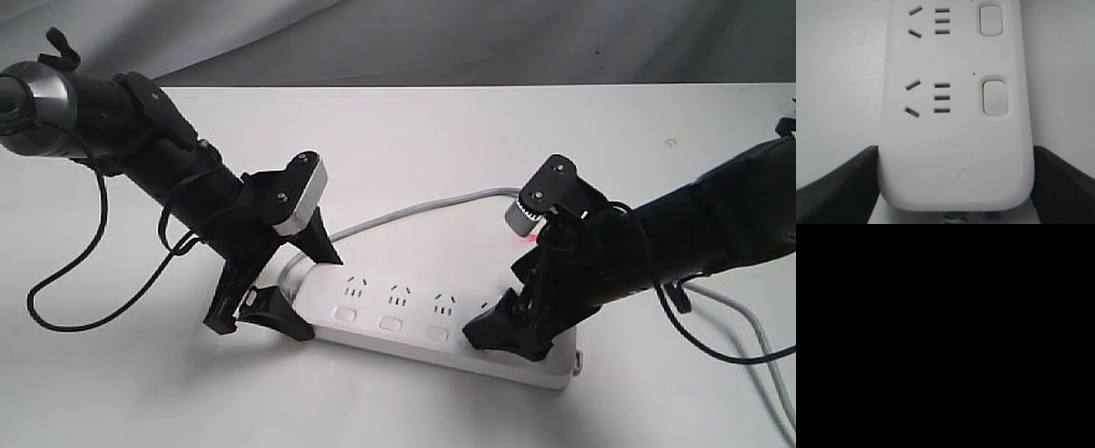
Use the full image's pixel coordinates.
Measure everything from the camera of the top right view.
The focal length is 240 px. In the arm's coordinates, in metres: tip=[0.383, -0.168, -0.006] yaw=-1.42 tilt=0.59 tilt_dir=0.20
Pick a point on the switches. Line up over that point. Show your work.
Switches: pixel (995, 97)
Going straight down, the gripper lands at: (957, 173)
Gap right in the picture: about 0.017 m
Gap up in the picture: about 0.034 m
Picture right, in the arm's axes = (cos(yaw), sin(yaw)) = (cos(-1.42), sin(-1.42)) = (0.150, -0.989)
Picture up, in the arm's axes = (-sin(yaw), cos(yaw)) = (0.989, 0.150)
Move = gap right * picture right + gap up * picture up = 0.017 * (0.150, -0.989) + 0.034 * (0.989, 0.150) = (0.036, -0.012) m
Target = tip + move = (0.383, -0.168) + (0.036, -0.012) = (0.419, -0.180) m
Distance to move = sqrt(0.036^2 + (-0.012)^2) = 0.038 m
Already lined up (within 0.02 m)? 0.038 >= 0.02, so no
